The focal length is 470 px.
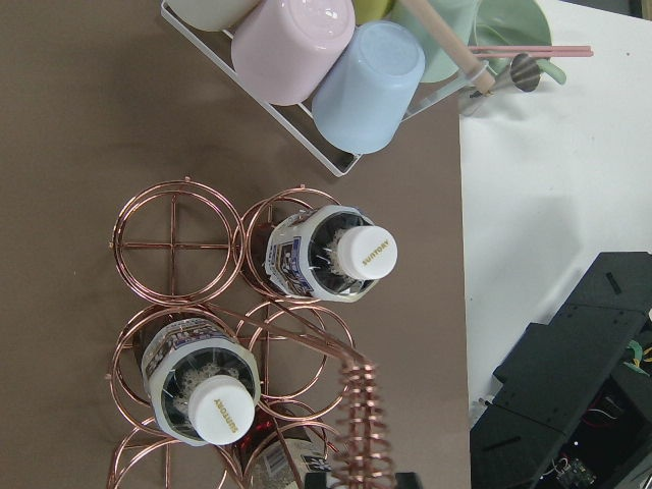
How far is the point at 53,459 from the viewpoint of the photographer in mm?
391

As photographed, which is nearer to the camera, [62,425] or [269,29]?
[269,29]

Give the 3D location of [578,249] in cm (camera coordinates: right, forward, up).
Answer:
(39.5, 74.4, -0.3)

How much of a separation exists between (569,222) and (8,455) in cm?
76.0

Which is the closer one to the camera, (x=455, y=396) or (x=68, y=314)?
(x=68, y=314)

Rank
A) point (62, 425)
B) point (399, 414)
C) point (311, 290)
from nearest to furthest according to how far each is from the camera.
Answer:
point (311, 290), point (62, 425), point (399, 414)

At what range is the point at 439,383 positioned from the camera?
52.5cm

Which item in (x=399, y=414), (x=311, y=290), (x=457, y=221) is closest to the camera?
(x=311, y=290)

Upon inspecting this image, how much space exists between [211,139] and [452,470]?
1.434 ft

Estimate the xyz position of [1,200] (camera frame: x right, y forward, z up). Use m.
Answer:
(-0.263, 0.382, 0.038)

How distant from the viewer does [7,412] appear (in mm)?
380

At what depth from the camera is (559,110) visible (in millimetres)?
737

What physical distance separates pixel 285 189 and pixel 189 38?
0.163m

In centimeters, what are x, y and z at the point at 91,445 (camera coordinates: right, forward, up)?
(-20.0, 40.2, -16.9)

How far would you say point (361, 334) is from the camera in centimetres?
49.4

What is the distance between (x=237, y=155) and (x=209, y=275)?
0.384ft

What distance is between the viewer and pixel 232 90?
451mm

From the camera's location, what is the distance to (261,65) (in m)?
0.344

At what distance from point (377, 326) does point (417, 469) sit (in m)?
0.163

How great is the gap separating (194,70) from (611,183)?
0.682m

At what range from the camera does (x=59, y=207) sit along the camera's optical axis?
397 mm

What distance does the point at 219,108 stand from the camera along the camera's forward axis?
44.6 centimetres

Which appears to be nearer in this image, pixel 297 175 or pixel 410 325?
pixel 297 175
